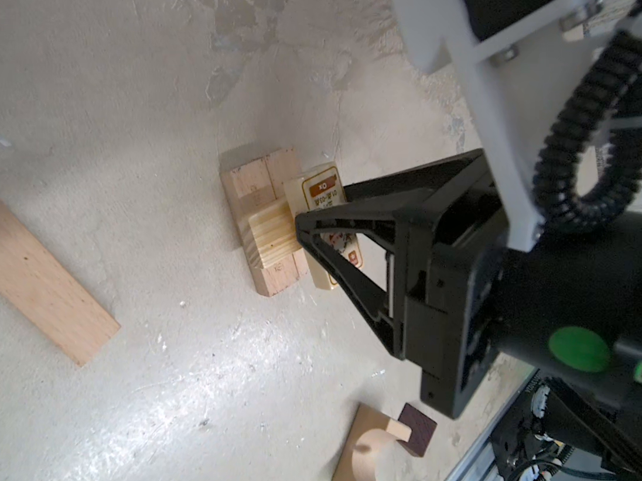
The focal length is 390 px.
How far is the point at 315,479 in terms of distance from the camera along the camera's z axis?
28.2cm

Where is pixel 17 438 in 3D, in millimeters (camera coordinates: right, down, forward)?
(-141, 86, 165)

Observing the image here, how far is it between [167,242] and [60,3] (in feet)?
0.382

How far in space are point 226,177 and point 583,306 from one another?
6.73 inches

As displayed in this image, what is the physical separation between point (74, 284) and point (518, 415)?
468 millimetres

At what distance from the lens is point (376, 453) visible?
0.306 meters

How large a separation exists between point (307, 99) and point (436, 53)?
151mm

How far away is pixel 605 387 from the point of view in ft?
0.417

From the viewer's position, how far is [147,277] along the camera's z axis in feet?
0.662

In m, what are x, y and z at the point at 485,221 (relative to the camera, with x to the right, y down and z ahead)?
(0.054, -0.006, 0.140)

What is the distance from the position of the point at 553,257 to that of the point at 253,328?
168 millimetres

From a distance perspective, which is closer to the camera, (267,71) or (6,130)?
(6,130)

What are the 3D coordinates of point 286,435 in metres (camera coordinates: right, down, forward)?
(-0.026, 0.125, 0.264)

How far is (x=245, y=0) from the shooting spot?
0.237m

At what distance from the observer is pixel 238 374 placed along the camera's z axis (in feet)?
0.784

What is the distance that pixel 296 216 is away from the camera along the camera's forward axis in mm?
212

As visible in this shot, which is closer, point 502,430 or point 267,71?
point 267,71

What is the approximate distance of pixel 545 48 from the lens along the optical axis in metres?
0.123

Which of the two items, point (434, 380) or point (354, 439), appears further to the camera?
point (354, 439)

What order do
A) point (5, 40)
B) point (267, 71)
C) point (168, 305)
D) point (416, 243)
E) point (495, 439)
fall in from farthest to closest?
point (495, 439)
point (267, 71)
point (168, 305)
point (5, 40)
point (416, 243)

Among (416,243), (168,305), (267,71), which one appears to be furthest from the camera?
(267,71)

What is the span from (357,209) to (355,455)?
0.203 metres

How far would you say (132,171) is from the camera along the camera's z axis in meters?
0.196
